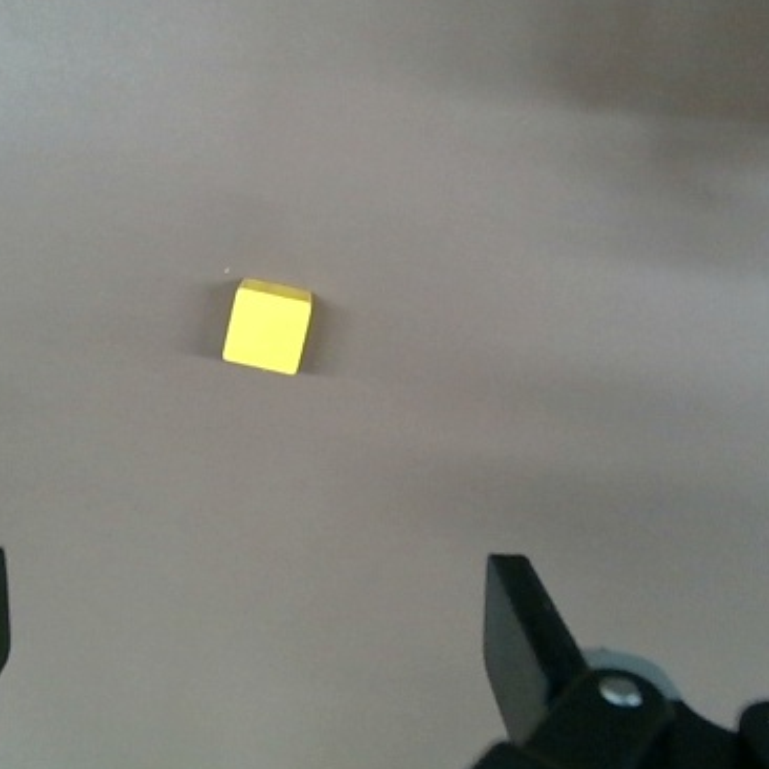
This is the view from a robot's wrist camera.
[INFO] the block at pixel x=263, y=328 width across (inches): 2.1
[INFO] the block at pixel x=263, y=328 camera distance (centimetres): 52.7
